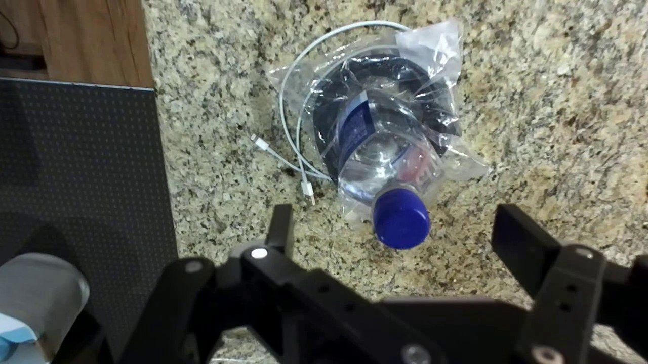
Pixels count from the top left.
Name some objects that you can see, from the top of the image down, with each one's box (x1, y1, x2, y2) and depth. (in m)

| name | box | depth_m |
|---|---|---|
| clear plastic bag | [282, 20, 488, 220] | 0.310 |
| black round object | [313, 54, 461, 183] | 0.312 |
| black dotted mat | [0, 79, 178, 357] | 1.368 |
| clear plastic water bottle | [335, 90, 442, 249] | 0.245 |

